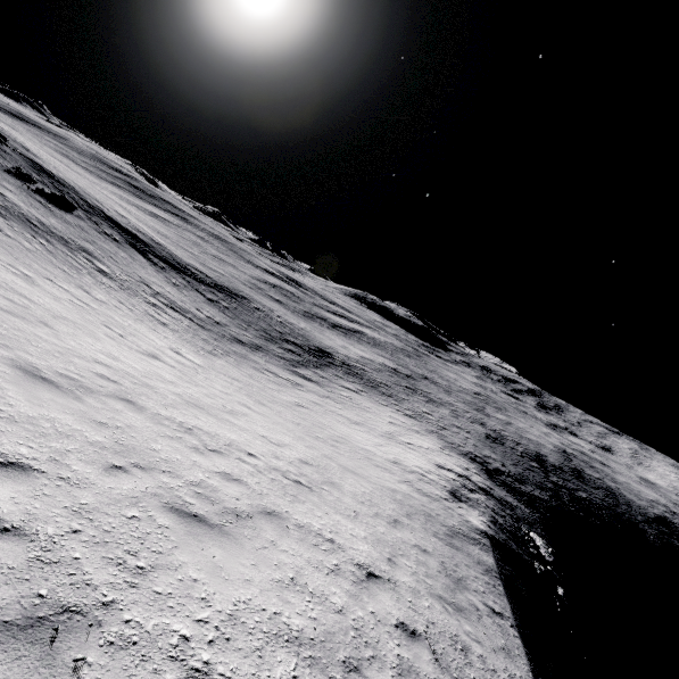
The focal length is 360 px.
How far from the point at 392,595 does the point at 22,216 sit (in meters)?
27.0

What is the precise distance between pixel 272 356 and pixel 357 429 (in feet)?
39.2

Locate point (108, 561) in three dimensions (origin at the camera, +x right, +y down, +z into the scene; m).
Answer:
(-2.38, 2.29, 3.78)

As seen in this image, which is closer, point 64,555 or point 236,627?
point 64,555

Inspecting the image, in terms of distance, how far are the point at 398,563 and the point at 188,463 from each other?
5104mm

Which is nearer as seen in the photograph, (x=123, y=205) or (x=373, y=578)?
(x=373, y=578)

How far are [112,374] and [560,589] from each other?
67.9 feet

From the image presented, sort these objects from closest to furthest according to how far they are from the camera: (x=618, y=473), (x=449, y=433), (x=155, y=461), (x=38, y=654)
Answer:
(x=38, y=654) → (x=155, y=461) → (x=449, y=433) → (x=618, y=473)

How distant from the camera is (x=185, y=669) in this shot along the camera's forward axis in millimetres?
3193

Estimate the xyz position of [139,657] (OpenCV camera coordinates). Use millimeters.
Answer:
(-1672, 2666, 3060)

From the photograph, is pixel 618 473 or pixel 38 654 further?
pixel 618 473

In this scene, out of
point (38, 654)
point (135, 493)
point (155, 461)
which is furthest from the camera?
point (155, 461)

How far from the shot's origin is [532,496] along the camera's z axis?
3417 centimetres

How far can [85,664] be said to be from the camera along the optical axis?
2.79m

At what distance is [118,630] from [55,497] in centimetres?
182

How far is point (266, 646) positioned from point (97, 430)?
4364mm

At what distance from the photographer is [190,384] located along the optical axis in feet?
42.2

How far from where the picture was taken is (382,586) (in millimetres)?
6703

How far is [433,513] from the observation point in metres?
14.2

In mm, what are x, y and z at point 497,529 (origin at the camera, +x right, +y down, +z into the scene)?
(8164, 9825, 18638)

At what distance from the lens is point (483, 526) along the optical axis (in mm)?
16988

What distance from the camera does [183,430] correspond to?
27.3ft

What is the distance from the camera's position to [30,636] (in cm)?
276
